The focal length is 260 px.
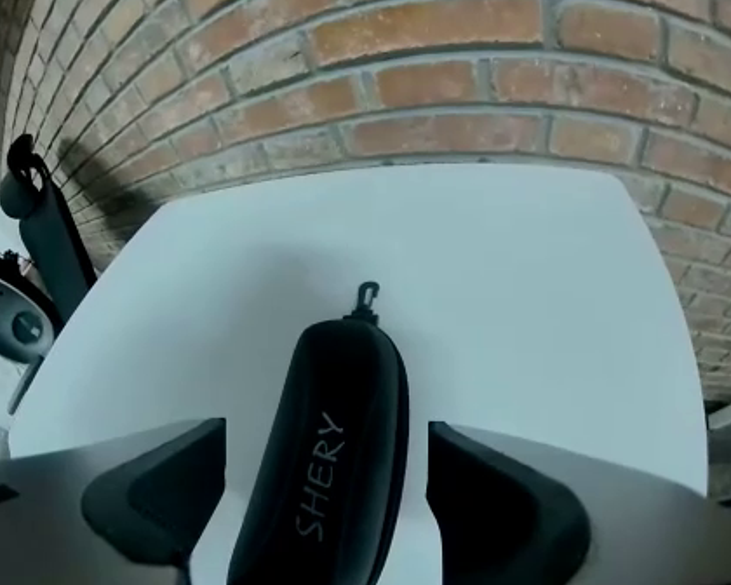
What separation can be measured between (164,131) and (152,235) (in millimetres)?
201

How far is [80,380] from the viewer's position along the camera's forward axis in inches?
9.11

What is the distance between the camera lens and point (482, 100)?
241 mm

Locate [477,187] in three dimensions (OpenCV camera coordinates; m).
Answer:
(0.125, -0.114, 0.276)

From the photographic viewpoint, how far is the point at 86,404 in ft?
0.68

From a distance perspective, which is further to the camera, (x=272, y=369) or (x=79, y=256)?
(x=79, y=256)

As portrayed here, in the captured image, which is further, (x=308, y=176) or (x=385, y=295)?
(x=308, y=176)

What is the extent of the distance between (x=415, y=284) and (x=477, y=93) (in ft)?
0.71

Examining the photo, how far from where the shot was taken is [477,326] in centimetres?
19.3

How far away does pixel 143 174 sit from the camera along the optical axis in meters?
0.43

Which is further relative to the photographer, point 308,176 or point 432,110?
point 308,176

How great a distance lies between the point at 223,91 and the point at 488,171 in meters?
0.36

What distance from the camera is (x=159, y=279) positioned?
313mm

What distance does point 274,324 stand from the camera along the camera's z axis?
0.752 ft

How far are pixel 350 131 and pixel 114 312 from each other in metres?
0.44

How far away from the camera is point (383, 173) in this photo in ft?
1.07

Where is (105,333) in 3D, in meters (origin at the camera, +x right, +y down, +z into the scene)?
(-0.382, 0.061, 0.274)

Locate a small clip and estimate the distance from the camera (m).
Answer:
[366, 300], 0.225 m

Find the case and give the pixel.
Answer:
(321, 479)
